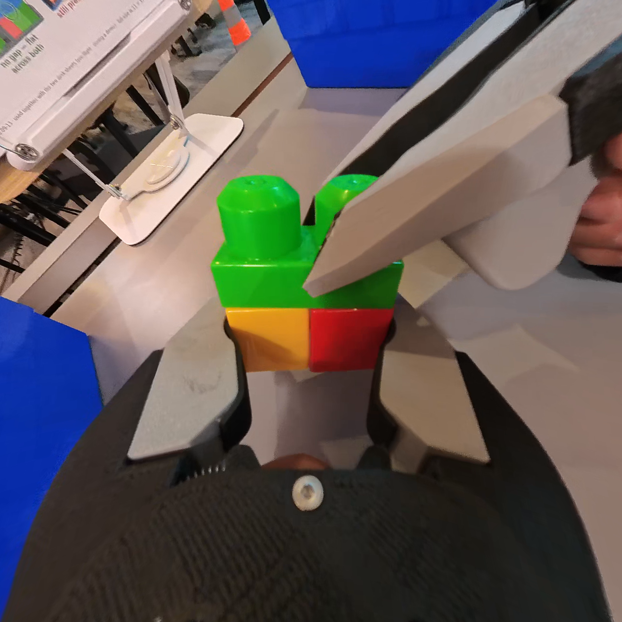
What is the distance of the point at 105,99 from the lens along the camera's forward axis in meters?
0.23

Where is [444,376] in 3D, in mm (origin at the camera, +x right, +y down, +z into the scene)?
(41, 20, 80)

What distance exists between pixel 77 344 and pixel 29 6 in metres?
0.27

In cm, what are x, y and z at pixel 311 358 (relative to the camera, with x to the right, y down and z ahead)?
(0.0, 2.0, 11.1)

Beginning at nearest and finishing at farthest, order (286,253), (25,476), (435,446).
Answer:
(435,446) → (286,253) → (25,476)

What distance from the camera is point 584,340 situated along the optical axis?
12.8 cm

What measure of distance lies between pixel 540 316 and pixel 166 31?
369 millimetres

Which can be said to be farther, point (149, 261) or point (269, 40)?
point (269, 40)

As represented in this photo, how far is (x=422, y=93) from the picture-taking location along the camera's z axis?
0.293 feet

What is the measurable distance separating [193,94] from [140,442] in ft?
12.17

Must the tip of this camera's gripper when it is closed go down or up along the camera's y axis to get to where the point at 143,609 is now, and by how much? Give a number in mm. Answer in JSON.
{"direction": "down", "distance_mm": 57}

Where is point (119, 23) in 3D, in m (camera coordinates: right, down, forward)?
(-0.162, -0.242, 0.220)

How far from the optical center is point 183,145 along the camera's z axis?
0.38 metres

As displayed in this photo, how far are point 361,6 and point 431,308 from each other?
0.854 feet

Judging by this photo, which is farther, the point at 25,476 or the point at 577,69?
the point at 25,476

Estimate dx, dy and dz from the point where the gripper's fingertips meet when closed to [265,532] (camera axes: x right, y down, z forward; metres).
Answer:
(-0.007, 0.052, -0.108)

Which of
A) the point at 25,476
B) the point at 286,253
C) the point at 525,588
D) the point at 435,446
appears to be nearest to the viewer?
the point at 525,588

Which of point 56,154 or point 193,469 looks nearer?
point 193,469

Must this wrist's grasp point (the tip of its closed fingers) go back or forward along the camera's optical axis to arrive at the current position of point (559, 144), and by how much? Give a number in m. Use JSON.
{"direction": "back", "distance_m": 0.104}

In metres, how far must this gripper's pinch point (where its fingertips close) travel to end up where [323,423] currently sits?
0.08

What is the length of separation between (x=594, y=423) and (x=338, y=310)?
0.417 feet

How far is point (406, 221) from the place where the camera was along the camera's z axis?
6.2 centimetres

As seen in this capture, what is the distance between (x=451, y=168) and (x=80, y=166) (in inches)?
14.92

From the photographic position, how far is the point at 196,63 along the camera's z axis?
3090 mm

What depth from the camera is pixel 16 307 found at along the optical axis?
23.0 centimetres

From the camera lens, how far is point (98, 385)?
24.4 centimetres

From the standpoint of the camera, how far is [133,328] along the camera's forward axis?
261mm
